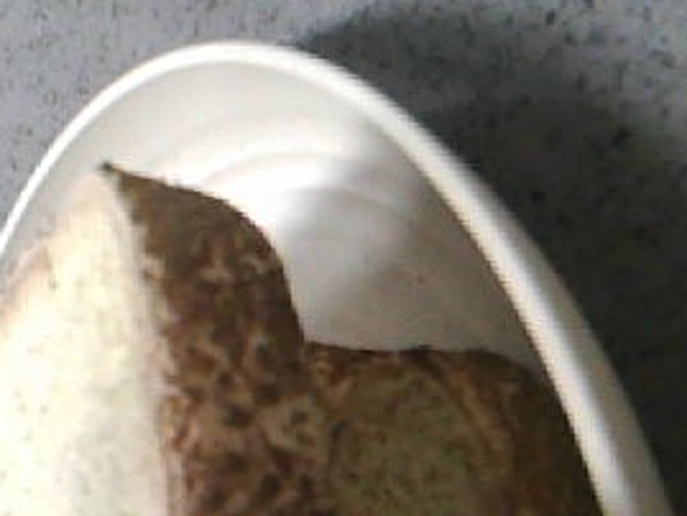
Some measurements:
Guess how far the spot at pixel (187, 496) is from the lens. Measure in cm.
10.4 centimetres
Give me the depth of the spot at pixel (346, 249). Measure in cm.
18.5 centimetres
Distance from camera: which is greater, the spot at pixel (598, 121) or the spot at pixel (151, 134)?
The spot at pixel (151, 134)
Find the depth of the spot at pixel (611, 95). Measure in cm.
15.6 centimetres
